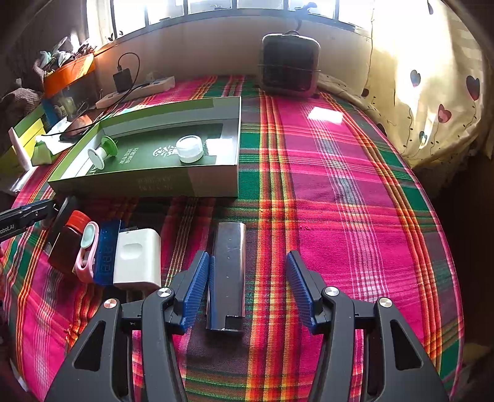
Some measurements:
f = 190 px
(1) From the camera's view, which of the two is not the leftmost: the dark metallic bar near (228, 275) or the white adapter near (137, 258)?
(a) the dark metallic bar (b) the white adapter
Solution: a
(2) If you set aside whichever of the small dark heater near (289, 66) and the white adapter near (137, 258) is farther from the camera, is the white adapter near (137, 258) what remains?
(a) yes (b) no
Solution: a
(3) If someone looked at this image through the back of the sheet, on which side of the white adapter near (137, 258) would they see the small dark heater near (289, 66), right or left?
(a) right (b) left
Solution: b
(4) Pulled directly away from the camera, would the small dark heater near (289, 66) lead the way ahead of the dark metallic bar near (228, 275)?
(a) yes (b) no
Solution: a
